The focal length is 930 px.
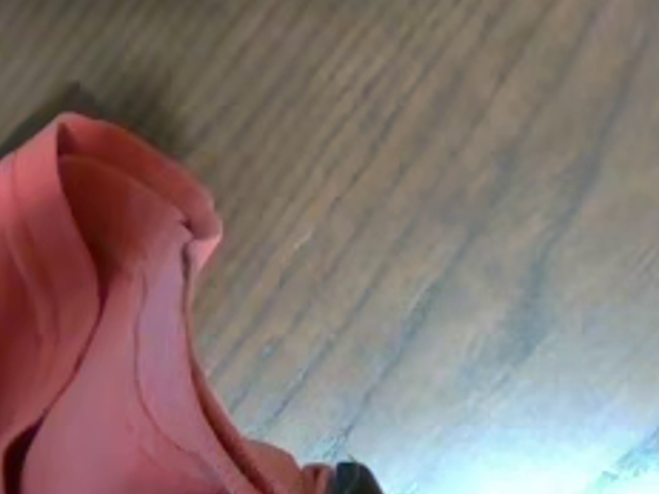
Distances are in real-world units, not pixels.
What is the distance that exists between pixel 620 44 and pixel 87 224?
131 millimetres

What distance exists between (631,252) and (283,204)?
83 millimetres

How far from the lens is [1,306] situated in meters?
0.215

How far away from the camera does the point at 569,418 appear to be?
8.84 inches

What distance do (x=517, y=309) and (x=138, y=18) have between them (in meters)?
0.113

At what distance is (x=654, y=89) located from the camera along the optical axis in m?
0.217

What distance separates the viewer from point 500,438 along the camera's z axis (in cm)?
22.5

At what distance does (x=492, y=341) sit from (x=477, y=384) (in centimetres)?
1.1

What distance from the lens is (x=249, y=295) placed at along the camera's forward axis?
22.2cm

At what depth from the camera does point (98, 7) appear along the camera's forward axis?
0.706 feet

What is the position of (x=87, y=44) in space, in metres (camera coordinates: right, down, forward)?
(-0.058, -0.048, 0.216)

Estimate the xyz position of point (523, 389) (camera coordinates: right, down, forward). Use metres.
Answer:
(0.046, 0.034, 0.224)

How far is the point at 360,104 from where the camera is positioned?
21.7cm

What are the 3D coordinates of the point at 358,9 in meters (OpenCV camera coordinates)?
(0.007, -0.056, 0.215)

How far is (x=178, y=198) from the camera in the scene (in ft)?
0.703

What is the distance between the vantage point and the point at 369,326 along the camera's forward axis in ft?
0.730

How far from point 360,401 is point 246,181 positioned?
0.194ft
